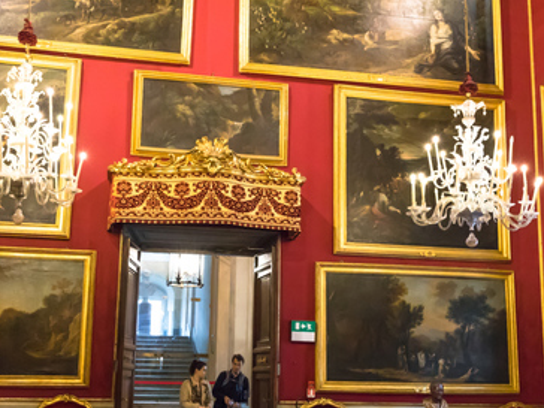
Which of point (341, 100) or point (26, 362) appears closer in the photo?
point (26, 362)

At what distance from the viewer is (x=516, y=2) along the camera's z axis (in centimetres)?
1133

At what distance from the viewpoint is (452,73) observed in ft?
35.5

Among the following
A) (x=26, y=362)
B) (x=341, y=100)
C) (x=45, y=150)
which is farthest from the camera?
(x=341, y=100)

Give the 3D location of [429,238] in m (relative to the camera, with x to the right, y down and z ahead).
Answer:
(2.14, 0.47, 10.16)

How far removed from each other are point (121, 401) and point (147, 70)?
4233mm

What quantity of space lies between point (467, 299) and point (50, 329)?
214 inches

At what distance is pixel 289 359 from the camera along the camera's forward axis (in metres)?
9.48

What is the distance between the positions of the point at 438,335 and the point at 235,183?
345cm

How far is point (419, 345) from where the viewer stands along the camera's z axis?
9781mm

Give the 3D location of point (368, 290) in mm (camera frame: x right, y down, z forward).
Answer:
(1267, 1145, 9800)

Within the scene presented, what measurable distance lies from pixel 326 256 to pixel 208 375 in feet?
25.3

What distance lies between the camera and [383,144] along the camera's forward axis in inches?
406

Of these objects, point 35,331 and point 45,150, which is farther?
point 35,331

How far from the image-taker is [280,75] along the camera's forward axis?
10.2m

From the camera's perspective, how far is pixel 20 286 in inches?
351

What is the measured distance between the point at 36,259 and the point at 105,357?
1.46 metres

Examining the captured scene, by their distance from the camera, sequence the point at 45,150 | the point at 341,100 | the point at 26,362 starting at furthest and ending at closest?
1. the point at 341,100
2. the point at 26,362
3. the point at 45,150

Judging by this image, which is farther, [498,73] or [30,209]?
[498,73]

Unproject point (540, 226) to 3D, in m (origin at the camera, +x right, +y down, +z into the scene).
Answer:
(3.71, 0.32, 10.36)

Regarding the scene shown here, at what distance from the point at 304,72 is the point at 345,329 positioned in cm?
353

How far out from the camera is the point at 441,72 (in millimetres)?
10786

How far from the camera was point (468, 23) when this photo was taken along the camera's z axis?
11.0m
